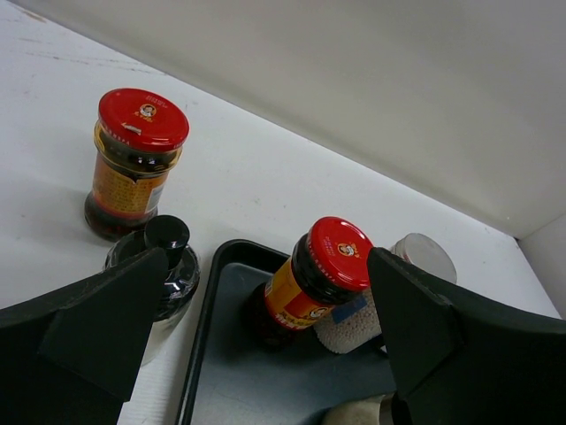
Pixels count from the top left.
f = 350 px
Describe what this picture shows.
Two black gripper fingers reach over a white surface with red-lidded jars, a clear container with a black top, and a dark tray holding some of the items.
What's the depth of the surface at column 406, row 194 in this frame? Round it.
27 in
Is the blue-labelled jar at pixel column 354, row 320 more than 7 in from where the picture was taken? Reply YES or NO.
YES
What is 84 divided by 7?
12
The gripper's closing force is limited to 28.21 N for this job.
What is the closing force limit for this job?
28.21 N
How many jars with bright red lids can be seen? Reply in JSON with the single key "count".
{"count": 2}
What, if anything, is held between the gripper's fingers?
The gripper isn't holding anything between its fingers.
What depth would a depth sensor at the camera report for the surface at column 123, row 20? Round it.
21 in
